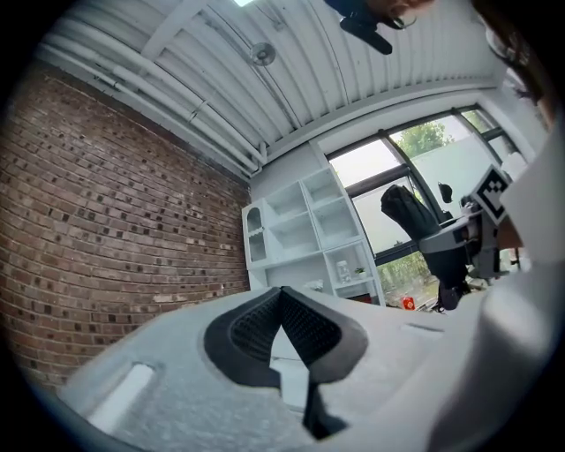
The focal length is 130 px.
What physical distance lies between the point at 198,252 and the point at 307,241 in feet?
3.043

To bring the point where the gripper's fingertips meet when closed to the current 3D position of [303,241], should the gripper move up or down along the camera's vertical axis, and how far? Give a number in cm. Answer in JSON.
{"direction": "down", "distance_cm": 11.4}

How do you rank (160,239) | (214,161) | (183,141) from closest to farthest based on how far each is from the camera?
(160,239), (183,141), (214,161)

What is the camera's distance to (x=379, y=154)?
143.2cm

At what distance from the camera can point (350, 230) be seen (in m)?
1.035

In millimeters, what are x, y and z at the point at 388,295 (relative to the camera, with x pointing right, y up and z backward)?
(1076, -723, -1031)

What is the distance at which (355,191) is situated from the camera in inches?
56.61

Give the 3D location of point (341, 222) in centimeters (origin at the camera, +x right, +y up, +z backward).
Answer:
(51.0, 0.5, -108.9)

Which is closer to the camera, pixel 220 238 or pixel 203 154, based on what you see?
pixel 220 238

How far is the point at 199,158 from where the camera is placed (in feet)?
3.989

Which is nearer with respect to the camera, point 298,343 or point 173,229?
point 298,343

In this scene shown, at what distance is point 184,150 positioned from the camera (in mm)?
1055

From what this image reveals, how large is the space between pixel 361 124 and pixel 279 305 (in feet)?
6.848

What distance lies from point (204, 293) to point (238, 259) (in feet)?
1.597

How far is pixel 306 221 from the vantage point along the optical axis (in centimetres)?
115.1

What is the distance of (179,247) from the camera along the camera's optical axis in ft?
2.647

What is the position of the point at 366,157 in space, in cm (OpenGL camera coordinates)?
(114.1, 88.6, -150.8)

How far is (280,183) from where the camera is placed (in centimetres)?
168.0

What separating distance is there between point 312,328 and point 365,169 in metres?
1.930

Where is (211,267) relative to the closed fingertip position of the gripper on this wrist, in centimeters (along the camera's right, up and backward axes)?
(-57.6, -30.0, -87.1)

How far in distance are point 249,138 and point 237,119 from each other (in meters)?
0.314

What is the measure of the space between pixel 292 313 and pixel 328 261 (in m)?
0.855

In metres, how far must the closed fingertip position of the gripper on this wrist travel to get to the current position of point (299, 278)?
1.167

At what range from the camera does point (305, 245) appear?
1.204m

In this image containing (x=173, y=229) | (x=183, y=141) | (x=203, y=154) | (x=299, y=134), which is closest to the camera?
(x=173, y=229)

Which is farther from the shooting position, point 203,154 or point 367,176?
point 367,176

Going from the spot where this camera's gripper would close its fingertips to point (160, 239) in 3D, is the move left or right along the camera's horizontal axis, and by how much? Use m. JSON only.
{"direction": "left", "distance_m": 0.807}
